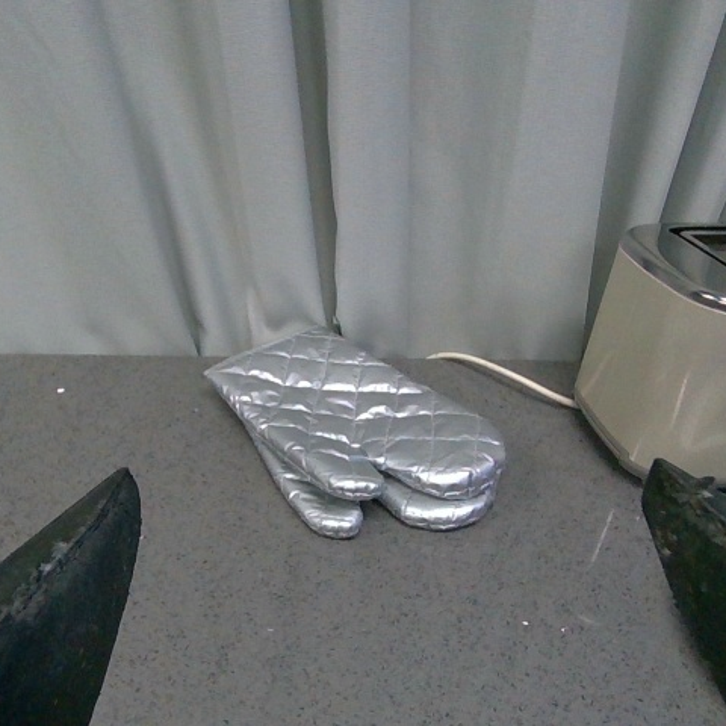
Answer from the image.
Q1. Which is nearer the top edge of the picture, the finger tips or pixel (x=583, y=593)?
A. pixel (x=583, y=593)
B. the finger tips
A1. B

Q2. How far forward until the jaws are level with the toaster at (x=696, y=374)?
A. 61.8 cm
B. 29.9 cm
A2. B

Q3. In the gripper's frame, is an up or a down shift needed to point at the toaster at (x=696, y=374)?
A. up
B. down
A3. B

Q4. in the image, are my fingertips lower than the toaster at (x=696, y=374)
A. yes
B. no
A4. A

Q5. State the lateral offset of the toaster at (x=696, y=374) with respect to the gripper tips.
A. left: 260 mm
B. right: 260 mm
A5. B

